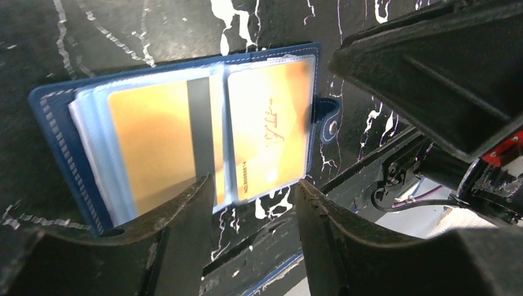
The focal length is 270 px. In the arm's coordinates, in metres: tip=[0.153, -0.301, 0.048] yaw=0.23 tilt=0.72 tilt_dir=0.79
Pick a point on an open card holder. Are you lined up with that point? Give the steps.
Open card holder: pixel (52, 123)
Where the gripper would land if lowered straight down: (229, 163)
Error right in the picture ≈ -0.078 m
Error up in the picture ≈ 0.047 m
Picture right, in the arm's axes = (cos(yaw), sin(yaw)) = (cos(0.23), sin(0.23)) = (0.974, 0.228)
Picture up, in the arm's axes = (-sin(yaw), cos(yaw)) = (-0.228, 0.974)
Move = error right · picture right + error up · picture up = -0.078 · (0.974, 0.228) + 0.047 · (-0.228, 0.974) = (-0.087, 0.028) m
Target = tip + move = (0.153, -0.301) + (-0.087, 0.028) = (0.066, -0.273) m
Distance to move = √((-0.087)² + 0.028²) = 0.091 m
Lined up (within 0.02 m)? 0.091 ≥ 0.02, so no
